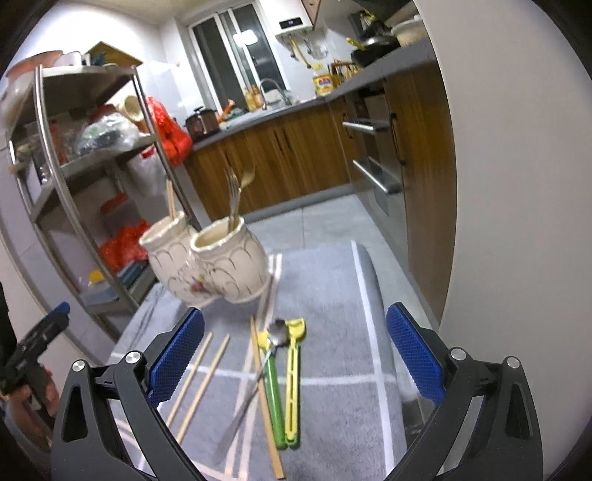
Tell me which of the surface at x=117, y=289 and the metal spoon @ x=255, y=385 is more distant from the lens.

the surface at x=117, y=289

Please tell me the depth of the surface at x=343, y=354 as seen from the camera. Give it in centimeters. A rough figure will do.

20 cm

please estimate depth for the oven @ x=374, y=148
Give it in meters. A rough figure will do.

0.80 m

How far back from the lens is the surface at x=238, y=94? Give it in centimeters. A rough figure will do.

188 cm

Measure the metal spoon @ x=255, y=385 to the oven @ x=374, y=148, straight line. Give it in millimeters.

864 mm

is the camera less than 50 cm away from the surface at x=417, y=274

no

